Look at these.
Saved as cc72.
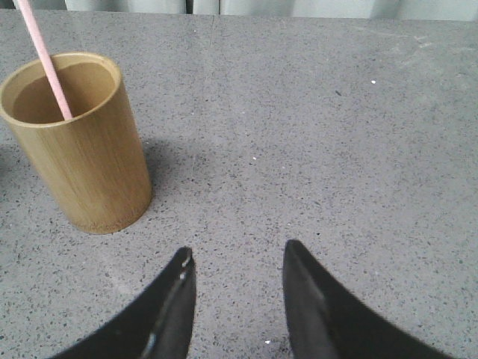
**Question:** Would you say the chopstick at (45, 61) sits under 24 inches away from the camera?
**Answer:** yes

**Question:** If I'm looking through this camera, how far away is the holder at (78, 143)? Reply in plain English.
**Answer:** The distance from the camera to the holder at (78, 143) is 9.4 inches.

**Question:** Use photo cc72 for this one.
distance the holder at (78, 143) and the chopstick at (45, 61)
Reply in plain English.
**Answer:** The distance of the holder at (78, 143) from the chopstick at (45, 61) is about 2.8 inches.

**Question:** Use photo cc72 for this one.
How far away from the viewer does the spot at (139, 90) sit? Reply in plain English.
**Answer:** The spot at (139, 90) is at a depth of 17.9 inches.

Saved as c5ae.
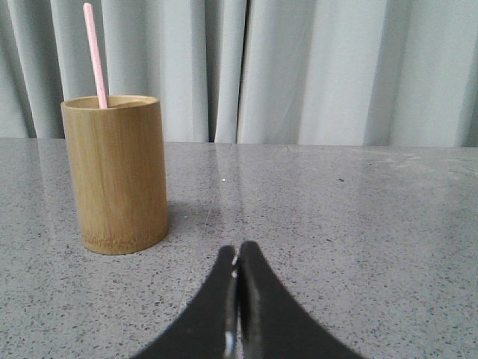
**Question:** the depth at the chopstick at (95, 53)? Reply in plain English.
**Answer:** The distance between the lens and the chopstick at (95, 53) is 13.4 inches.

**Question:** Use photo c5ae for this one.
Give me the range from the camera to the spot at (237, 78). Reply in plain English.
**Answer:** The spot at (237, 78) is at a depth of 26.0 inches.

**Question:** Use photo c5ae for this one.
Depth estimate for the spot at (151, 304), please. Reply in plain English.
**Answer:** The spot at (151, 304) has a depth from the camera of 10.3 inches.

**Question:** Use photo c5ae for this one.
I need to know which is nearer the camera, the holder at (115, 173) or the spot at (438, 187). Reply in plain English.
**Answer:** Measured from the camera, the closer of the holder at (115, 173) and the spot at (438, 187) is the holder at (115, 173).

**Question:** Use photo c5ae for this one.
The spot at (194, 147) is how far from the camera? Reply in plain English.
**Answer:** Measured from the camera, the spot at (194, 147) is 26.2 inches away.

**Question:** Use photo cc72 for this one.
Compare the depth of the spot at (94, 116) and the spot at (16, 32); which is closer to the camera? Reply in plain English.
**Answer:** Between the spot at (94, 116) and the spot at (16, 32), the one that comes first in depth is the spot at (94, 116).

